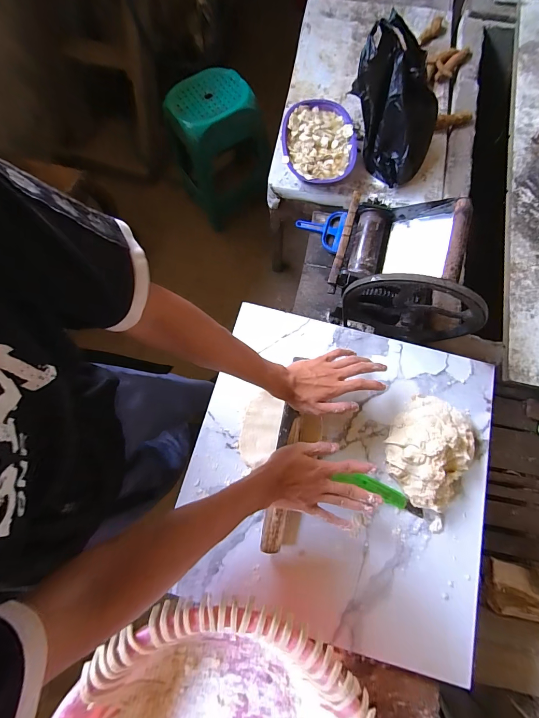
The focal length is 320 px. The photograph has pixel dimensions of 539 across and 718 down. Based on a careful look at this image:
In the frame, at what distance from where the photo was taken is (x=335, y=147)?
3.020ft

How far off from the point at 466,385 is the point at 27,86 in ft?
6.810

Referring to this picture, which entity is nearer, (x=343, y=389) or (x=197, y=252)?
(x=343, y=389)

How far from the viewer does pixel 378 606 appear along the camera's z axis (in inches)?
20.06

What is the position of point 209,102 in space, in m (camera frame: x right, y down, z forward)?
(-0.223, -0.962, 1.126)

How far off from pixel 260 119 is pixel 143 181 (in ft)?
2.427

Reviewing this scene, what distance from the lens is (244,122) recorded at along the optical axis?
1147 mm

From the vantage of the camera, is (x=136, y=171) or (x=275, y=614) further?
(x=136, y=171)

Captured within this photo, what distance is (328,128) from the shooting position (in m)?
0.927

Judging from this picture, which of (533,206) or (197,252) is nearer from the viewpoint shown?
(533,206)

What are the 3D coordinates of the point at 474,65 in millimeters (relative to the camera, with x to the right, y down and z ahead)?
(746, -1071, 1044)

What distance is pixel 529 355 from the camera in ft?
2.600

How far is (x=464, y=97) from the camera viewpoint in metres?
1.028

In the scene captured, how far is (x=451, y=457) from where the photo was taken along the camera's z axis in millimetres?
509

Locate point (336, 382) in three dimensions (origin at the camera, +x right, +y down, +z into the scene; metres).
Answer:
(0.106, 0.033, 0.500)

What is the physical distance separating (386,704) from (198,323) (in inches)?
24.33

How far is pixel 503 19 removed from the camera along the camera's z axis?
106.4 cm

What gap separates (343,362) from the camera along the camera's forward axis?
0.511 meters

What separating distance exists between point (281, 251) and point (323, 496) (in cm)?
124.0

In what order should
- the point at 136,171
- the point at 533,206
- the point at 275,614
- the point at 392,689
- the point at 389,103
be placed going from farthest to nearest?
1. the point at 136,171
2. the point at 533,206
3. the point at 389,103
4. the point at 392,689
5. the point at 275,614

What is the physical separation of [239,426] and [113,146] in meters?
1.698

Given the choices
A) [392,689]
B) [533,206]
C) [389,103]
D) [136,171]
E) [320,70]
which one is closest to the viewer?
[392,689]

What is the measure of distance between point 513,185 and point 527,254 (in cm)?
24.4
